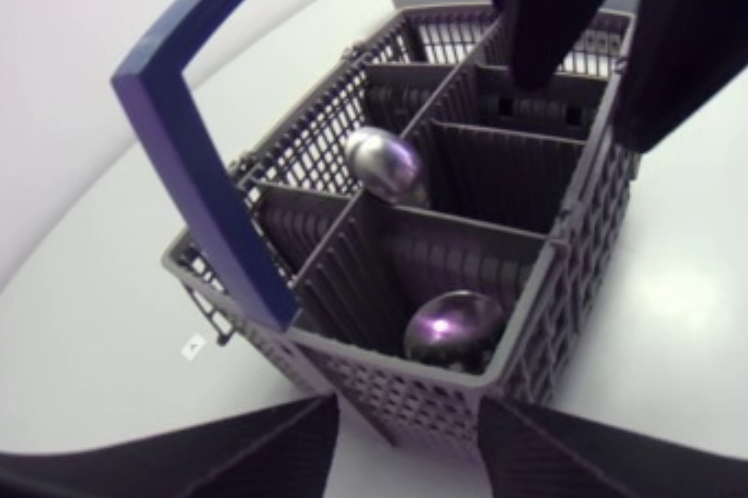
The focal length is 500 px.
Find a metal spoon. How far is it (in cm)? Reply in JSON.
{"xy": [382, 156], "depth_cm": 17.8}
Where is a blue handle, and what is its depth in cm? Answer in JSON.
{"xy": [154, 97], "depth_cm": 9.3}
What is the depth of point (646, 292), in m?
0.25
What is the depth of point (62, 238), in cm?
48.4
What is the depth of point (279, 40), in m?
0.63
